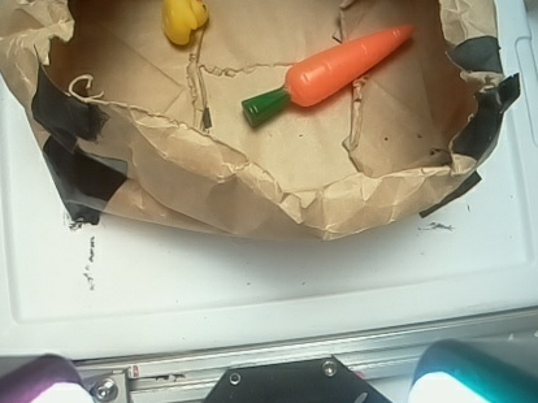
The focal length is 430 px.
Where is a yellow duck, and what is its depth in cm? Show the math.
Position in the image: (185, 16)
Opposite edges: (163, 18), (208, 18)
Span in pixels = 208 - 163 = 45 px
Actual span: about 3.0 cm
Distance from the camera = focal length * actual span / span in pixels = 430 * 3.0 / 45 = 28.7 cm
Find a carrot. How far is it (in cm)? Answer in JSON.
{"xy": [342, 69], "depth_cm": 27.5}
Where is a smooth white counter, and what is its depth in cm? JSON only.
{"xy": [231, 281], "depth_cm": 28.3}
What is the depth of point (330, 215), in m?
0.189
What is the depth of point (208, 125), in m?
0.291
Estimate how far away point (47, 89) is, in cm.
18.9
